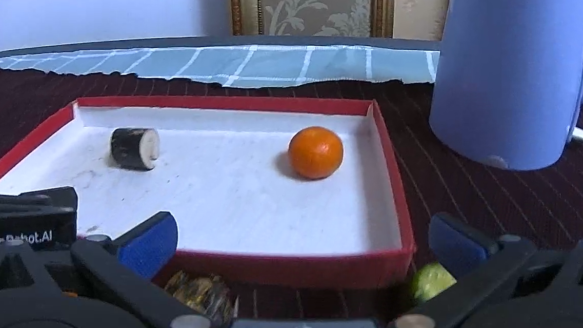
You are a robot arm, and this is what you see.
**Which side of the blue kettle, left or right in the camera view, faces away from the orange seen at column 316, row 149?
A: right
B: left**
A

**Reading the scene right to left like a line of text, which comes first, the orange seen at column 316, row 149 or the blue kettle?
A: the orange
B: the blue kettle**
B

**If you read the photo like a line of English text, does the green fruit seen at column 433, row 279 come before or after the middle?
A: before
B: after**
B

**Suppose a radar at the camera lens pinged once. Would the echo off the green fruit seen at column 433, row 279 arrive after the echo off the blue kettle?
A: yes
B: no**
B

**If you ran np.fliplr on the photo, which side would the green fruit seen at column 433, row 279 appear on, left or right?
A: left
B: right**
A

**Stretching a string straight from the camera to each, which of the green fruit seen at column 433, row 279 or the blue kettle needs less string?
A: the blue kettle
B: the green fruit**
B

